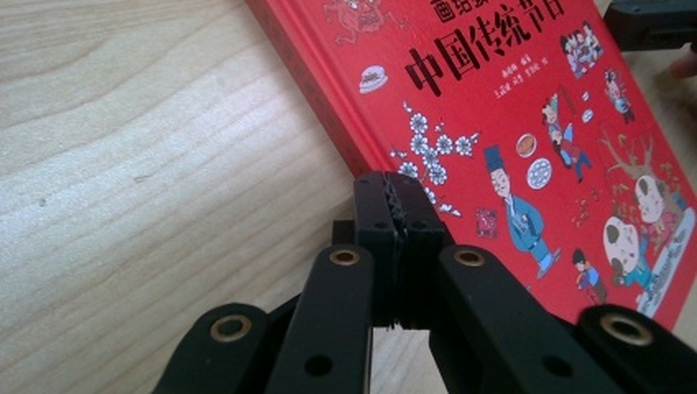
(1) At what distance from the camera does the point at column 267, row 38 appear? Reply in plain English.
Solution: From the lens, the point at column 267, row 38 is about 110 millimetres away.
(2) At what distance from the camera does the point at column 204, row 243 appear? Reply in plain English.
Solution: From the lens, the point at column 204, row 243 is about 92 millimetres away.
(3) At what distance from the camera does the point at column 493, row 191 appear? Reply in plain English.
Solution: From the lens, the point at column 493, row 191 is about 115 millimetres away.
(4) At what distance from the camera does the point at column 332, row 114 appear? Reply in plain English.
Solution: From the lens, the point at column 332, row 114 is about 95 millimetres away.
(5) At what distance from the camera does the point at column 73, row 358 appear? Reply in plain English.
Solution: From the lens, the point at column 73, row 358 is about 76 millimetres away.
